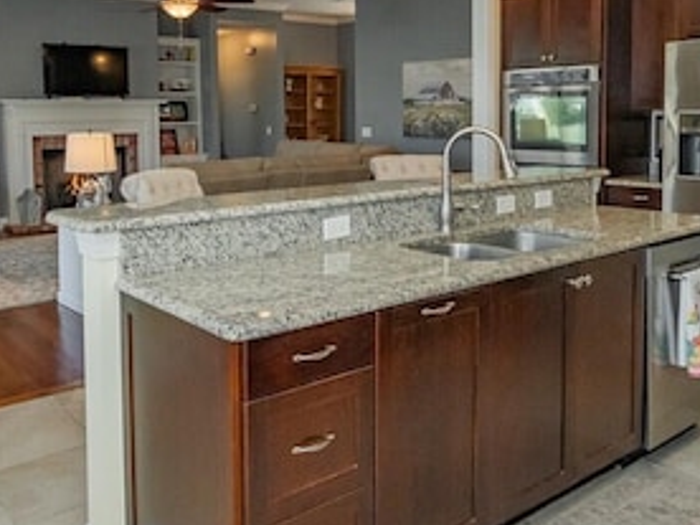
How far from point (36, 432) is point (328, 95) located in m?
9.76

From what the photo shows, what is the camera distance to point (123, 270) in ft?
6.84

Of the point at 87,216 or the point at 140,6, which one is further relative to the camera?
the point at 140,6

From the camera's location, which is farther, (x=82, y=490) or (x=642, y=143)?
(x=642, y=143)

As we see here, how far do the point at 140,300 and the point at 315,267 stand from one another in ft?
1.79

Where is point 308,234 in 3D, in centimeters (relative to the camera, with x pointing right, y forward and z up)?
(-15, 251, 11)

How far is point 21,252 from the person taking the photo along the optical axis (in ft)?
22.6

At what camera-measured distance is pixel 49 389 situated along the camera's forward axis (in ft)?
12.0

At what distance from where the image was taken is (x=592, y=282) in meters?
2.65

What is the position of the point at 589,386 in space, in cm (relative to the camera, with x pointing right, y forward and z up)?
(84, 272, -42)

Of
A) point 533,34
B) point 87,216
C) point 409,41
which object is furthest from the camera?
point 409,41

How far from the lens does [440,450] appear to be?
2.20 metres

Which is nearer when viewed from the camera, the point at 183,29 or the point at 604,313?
the point at 604,313

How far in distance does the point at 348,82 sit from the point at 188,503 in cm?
1098

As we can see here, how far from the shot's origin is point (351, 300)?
1.90 metres

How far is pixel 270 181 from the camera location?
5.86 metres

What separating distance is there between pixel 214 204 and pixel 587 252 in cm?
131

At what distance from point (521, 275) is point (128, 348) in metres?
1.23

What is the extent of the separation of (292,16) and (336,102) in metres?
1.74

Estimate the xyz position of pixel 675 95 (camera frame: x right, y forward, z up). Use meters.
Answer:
(1.94, 4.37, 1.03)

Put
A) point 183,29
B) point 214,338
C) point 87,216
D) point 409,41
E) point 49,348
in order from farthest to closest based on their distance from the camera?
point 183,29
point 409,41
point 49,348
point 87,216
point 214,338

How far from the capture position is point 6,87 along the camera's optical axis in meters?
8.23

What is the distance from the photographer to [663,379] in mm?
3046
